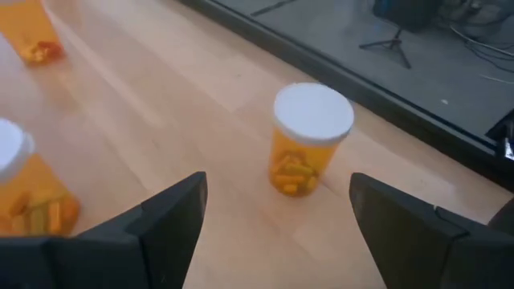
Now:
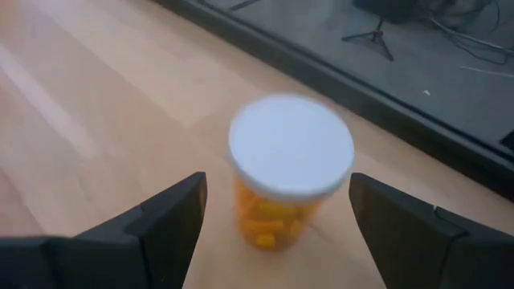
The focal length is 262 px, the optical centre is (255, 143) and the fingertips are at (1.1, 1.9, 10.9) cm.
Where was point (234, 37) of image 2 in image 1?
[264, 42]
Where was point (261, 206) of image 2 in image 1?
[287, 167]
